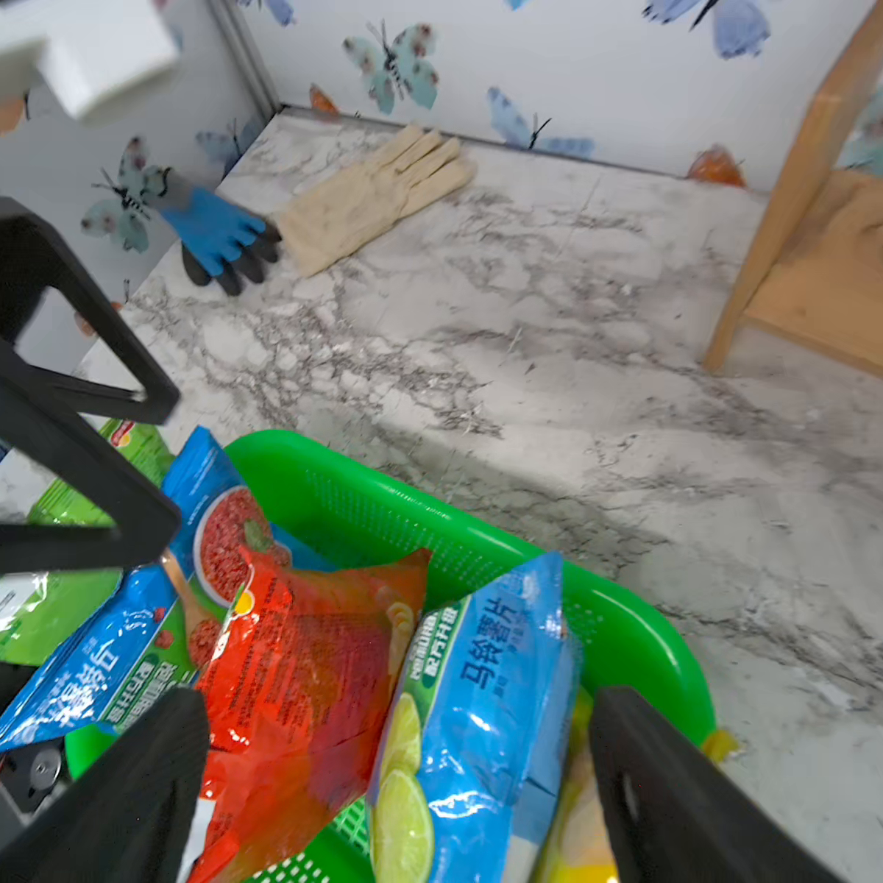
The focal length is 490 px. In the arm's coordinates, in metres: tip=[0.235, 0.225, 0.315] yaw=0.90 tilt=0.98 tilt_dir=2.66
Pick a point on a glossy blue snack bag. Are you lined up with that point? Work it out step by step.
Glossy blue snack bag: at (467, 774)
Going straight down, the gripper lands at: (465, 721)
Gap right in the picture ≈ -0.001 m
Gap up in the picture ≈ -0.017 m
Picture right, in the arm's axes = (cos(yaw), sin(yaw)) = (cos(0.90), sin(0.90)) = (0.622, 0.783)
Picture up, in the arm's axes = (-sin(yaw), cos(yaw)) = (-0.783, 0.622)
Move = gap right × picture right + gap up × picture up = -0.001 × (0.622, 0.783) + (-0.017) × (-0.783, 0.622) = (0.013, -0.011) m
Target = tip + move = (0.235, 0.225) + (0.013, -0.011) = (0.248, 0.214) m
Distance to move = √(0.013² + (-0.011)²) = 0.017 m
Lined up (within 0.02 m)? 0.017 < 0.02, so yes
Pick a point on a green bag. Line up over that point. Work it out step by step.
Green bag: at (16, 614)
Going straight down, the gripper lands at: (465, 721)
Gap right in the picture ≈ -0.212 m
Gap up in the picture ≈ 0.040 m
Picture right, in the arm's axes = (cos(yaw), sin(yaw)) = (cos(0.90), sin(0.90)) = (0.622, 0.783)
Picture up, in the arm's axes = (-sin(yaw), cos(yaw)) = (-0.783, 0.622)
Move = gap right × picture right + gap up × picture up = -0.212 × (0.622, 0.783) + 0.040 × (-0.783, 0.622) = (-0.163, -0.141) m
Target = tip + move = (0.235, 0.225) + (-0.163, -0.141) = (0.072, 0.084) m
Distance to move = √((-0.163)² + (-0.141)²) = 0.216 m
Lined up already (within 0.02 m)? 0.216 ≥ 0.02, so no
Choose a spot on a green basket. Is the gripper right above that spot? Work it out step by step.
Green basket: at (364, 519)
Going straight down, the gripper lands at: (465, 721)
Gap right in the picture ≈ -0.091 m
Gap up in the picture ≈ 0.132 m
Picture right, in the arm's axes = (cos(yaw), sin(yaw)) = (cos(0.90), sin(0.90)) = (0.622, 0.783)
Picture up, in the arm's axes = (-sin(yaw), cos(yaw)) = (-0.783, 0.622)
Move = gap right × picture right + gap up × picture up = -0.091 × (0.622, 0.783) + 0.132 × (-0.783, 0.622) = (-0.160, 0.011) m
Target = tip + move = (0.235, 0.225) + (-0.160, 0.011) = (0.075, 0.236) m
Distance to move = √((-0.160)² + 0.011²) = 0.160 m
Lined up (within 0.02 m)? 0.160 ≥ 0.02, so no
